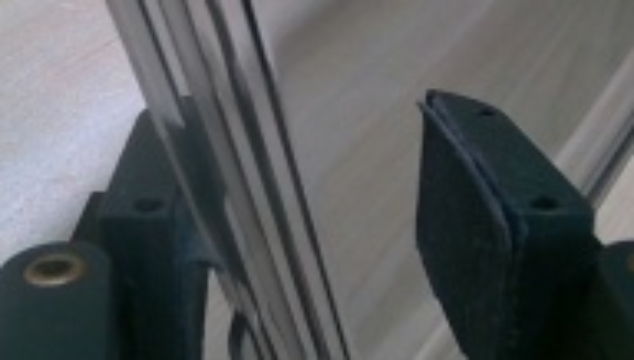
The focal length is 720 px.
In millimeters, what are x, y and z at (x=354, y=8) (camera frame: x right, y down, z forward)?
(10, -47, 195)

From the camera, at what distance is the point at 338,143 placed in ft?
0.574

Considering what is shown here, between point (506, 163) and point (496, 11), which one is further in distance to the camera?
point (496, 11)

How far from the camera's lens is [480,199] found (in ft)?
0.271

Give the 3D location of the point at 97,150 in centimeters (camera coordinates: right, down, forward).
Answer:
(-4.8, -0.6, 15.3)

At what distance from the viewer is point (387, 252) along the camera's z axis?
16.9 cm

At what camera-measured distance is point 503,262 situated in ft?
0.253

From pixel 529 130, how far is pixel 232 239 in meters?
0.141

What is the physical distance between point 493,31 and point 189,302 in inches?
6.16

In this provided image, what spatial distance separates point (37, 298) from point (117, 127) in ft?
0.319

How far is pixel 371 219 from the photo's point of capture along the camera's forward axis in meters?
0.170

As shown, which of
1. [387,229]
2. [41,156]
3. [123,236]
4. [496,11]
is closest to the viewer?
[123,236]

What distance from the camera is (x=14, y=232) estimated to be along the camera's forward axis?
14.0 centimetres

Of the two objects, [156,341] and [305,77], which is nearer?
[156,341]

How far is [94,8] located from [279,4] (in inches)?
1.91

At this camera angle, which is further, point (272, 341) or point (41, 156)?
point (41, 156)

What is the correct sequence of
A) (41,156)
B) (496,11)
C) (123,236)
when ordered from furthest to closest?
(496,11)
(41,156)
(123,236)

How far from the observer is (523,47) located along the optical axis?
0.212 m

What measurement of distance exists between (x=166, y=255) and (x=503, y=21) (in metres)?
0.165

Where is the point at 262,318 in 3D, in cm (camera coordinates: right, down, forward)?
(-0.6, 1.6, 8.4)

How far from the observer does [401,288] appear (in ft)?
0.547

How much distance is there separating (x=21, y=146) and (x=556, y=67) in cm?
15.1

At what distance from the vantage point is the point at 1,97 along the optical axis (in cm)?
14.9
